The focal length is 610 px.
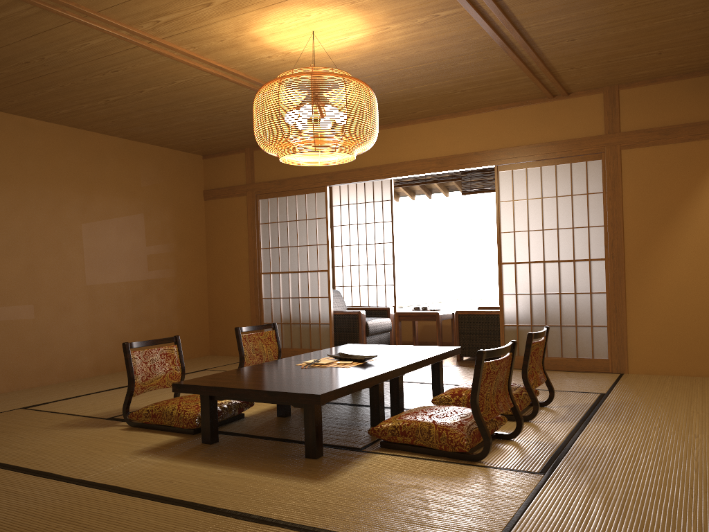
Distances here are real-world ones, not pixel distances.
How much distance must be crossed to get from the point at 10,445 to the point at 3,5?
8.24 feet

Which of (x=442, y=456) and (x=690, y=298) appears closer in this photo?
(x=442, y=456)

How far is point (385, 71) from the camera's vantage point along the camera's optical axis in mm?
4740

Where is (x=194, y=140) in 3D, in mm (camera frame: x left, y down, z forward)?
(1776, -1535, 6831)

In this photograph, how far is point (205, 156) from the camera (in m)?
7.66

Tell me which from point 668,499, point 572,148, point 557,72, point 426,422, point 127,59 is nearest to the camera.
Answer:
point 668,499

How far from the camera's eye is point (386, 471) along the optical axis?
289 cm

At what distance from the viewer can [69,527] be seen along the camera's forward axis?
92.5 inches

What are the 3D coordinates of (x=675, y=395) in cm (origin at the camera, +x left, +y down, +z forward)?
(-229, 83, 437)

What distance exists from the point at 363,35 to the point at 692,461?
3.11m

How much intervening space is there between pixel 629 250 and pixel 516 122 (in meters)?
1.56

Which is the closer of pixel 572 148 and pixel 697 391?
pixel 697 391

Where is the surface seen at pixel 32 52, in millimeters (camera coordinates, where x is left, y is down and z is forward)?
(2158, -1516, 4119)

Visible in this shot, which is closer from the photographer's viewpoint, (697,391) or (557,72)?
(697,391)

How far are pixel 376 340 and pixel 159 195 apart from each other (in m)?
3.03

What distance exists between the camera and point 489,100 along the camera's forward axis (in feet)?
18.5

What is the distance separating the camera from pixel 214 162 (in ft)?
24.9

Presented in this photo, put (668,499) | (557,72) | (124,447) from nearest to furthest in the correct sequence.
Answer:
1. (668,499)
2. (124,447)
3. (557,72)

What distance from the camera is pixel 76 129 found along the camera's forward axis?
242 inches

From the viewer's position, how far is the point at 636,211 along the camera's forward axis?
17.3 ft

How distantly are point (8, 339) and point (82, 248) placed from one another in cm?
114

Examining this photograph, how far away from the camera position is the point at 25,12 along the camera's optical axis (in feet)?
11.5

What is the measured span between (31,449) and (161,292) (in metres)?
3.65
